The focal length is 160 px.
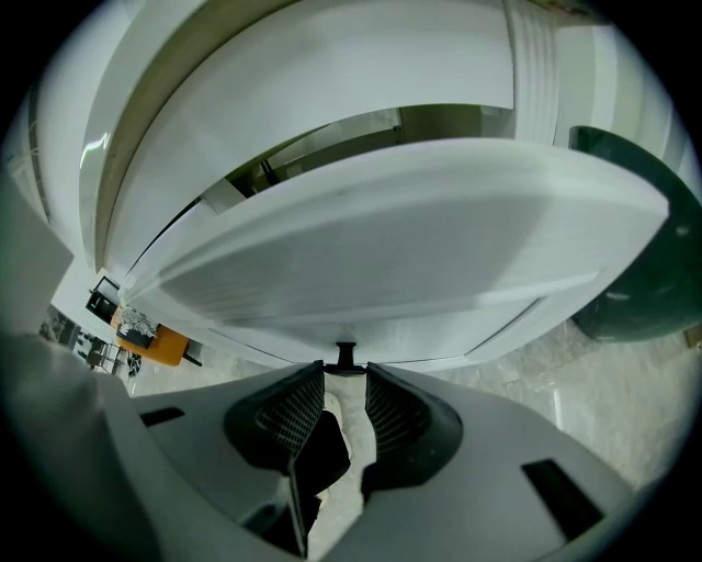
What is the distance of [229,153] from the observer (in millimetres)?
91

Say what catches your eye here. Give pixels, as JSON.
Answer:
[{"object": "drawer", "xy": [416, 240]}]

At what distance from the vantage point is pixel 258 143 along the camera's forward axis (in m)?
0.089
